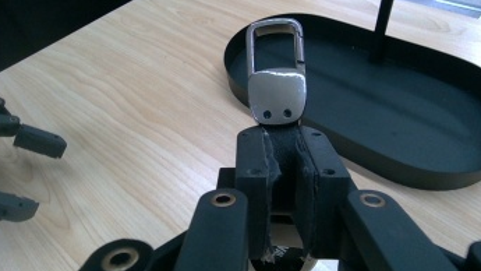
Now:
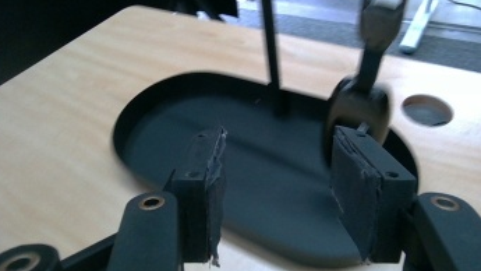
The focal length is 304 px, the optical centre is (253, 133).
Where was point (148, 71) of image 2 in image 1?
[244, 13]
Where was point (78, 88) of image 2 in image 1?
[180, 21]
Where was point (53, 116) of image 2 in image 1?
[159, 42]
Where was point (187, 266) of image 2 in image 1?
hidden
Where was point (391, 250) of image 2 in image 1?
on the gripper
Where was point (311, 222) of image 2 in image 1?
[406, 151]
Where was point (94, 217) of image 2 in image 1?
[206, 124]
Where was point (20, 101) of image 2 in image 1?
[128, 27]
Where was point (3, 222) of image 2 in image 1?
[128, 119]
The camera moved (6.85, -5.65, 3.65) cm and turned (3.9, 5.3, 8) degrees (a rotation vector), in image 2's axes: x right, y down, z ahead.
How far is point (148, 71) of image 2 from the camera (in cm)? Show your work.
Match in image 1: (244, 13)
Lens distortion: small
With the camera's turn undone = (244, 13) rotated by (-3.9, -5.3, -8) degrees = (201, 40)
Disparity in x = 201 - 148 = 53 px
Pixels from centre = 201 - 253 = -52 px
Depth = (focal length * move right - pixels from centre * move ahead) / disparity = (304 * 6.85 - (-52) * 3.65) / 53 = (2082.4 - (-189.8)) / 53 = 2272.2 / 53 = 42.9 cm
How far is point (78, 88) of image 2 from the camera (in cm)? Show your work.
Match in image 1: (180, 21)
Lens distortion: small
With the camera's turn undone = (180, 21) rotated by (-3.9, -5.3, -8) degrees = (138, 54)
Disparity in x = 138 - 78 = 60 px
Pixels from centre = 138 - 253 = -115 px
Depth = (focal length * move right - pixels from centre * move ahead) / disparity = (304 * 6.85 - (-115) * 3.65) / 60 = (2082.4 - (-419.75)) / 60 = 2502.15 / 60 = 41.7 cm
